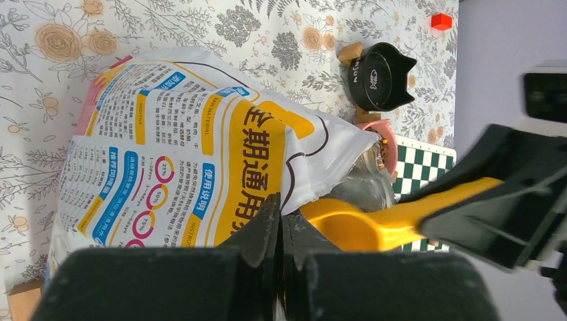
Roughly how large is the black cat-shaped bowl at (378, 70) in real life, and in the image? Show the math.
Physical size ≈ 12.5 cm
Opposite edges: (379, 111), (383, 43)
Size in the image = √((383 − 379)² + (111 − 43)²) = 68 px
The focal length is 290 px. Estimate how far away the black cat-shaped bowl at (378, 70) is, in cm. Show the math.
Depth = focal length × physical size ÷ size in the image = 290 × 12.5 ÷ 68 = 53.3 cm
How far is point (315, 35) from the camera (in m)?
0.503
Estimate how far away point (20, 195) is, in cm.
30.2
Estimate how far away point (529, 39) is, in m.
0.667
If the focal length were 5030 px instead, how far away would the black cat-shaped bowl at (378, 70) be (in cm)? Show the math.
Depth = focal length × physical size ÷ size in the image = 5030 × 12.5 ÷ 68 = 924.6 cm
